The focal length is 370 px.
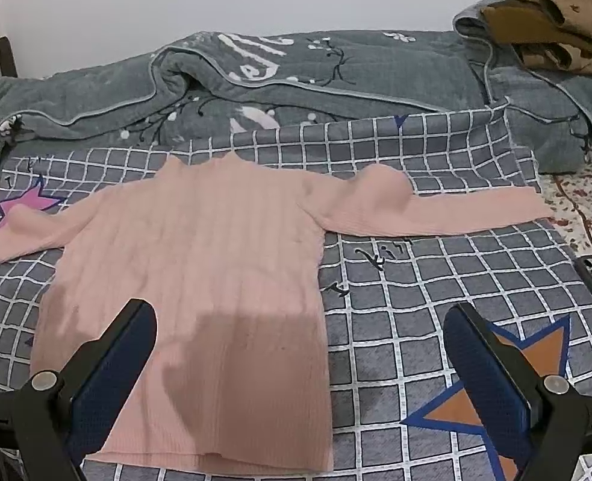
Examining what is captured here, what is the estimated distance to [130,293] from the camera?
0.386m

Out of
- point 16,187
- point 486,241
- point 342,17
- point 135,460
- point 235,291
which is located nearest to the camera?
point 135,460

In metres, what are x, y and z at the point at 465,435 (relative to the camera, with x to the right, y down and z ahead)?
(0.143, 0.172, 0.266)

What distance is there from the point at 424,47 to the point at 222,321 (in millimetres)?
747

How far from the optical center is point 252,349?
327 mm

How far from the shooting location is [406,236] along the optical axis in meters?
0.454

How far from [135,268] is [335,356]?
0.846 feet

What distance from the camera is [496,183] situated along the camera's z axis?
1.783 ft

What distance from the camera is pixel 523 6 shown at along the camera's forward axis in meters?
0.492

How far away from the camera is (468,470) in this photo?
24.5 cm

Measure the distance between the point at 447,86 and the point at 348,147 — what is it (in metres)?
0.232

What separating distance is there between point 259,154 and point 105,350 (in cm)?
59.1

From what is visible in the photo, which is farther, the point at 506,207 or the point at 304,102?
the point at 304,102

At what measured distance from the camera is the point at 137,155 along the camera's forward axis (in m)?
0.653

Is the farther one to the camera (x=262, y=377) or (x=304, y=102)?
(x=304, y=102)

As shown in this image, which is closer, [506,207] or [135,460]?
[135,460]

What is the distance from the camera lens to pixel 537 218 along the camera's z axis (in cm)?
47.1

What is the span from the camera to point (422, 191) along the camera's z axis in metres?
0.539

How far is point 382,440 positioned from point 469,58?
27.45 inches

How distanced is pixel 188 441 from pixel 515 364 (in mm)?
282

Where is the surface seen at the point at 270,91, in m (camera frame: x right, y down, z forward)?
(-0.049, -0.276, 0.651)

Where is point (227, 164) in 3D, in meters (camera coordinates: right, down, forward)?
(-0.118, -0.129, 0.619)

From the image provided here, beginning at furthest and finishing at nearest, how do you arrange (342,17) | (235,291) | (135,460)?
(342,17), (235,291), (135,460)
